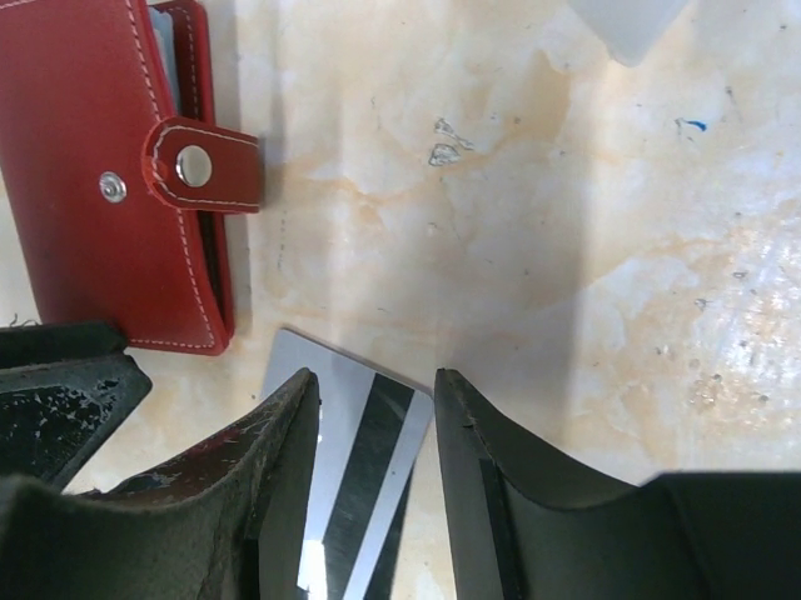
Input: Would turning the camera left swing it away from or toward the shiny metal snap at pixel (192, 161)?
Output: toward
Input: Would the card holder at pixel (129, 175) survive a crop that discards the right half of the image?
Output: yes
